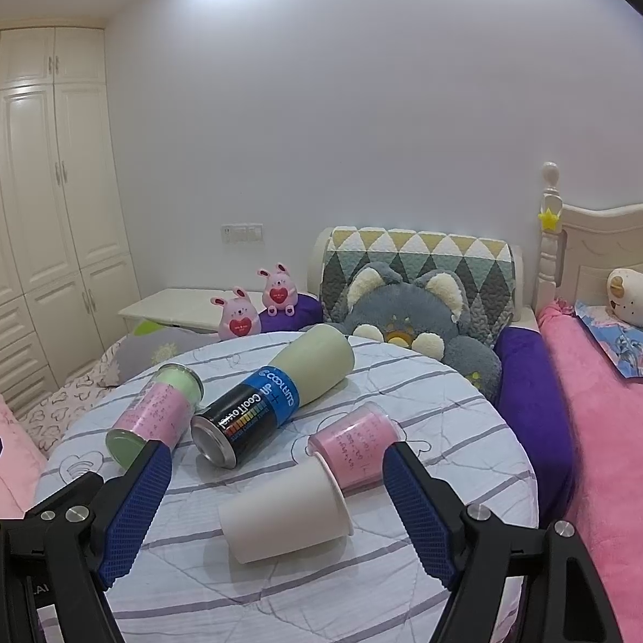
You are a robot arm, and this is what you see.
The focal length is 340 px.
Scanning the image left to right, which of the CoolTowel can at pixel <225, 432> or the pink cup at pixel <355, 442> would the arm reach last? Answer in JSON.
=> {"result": "the pink cup"}
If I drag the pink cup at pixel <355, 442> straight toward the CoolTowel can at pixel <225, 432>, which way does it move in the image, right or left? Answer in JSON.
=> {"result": "left"}
